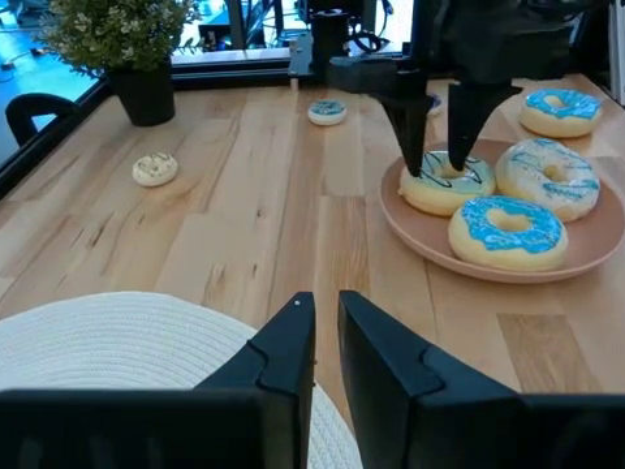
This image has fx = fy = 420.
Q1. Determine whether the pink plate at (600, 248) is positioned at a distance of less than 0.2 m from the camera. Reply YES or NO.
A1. NO

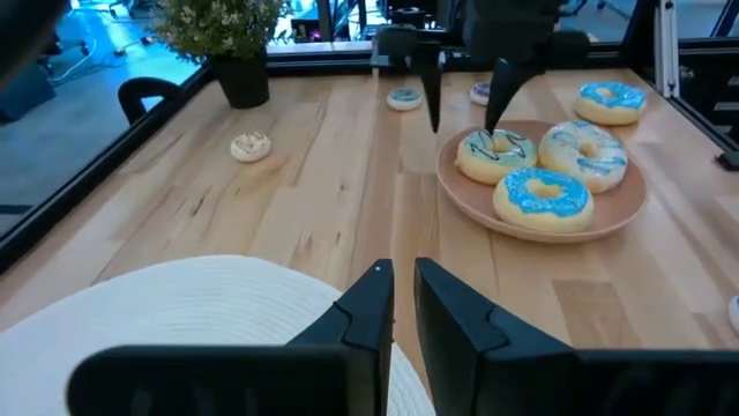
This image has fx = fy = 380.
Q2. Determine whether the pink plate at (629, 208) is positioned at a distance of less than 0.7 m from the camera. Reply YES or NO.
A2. YES

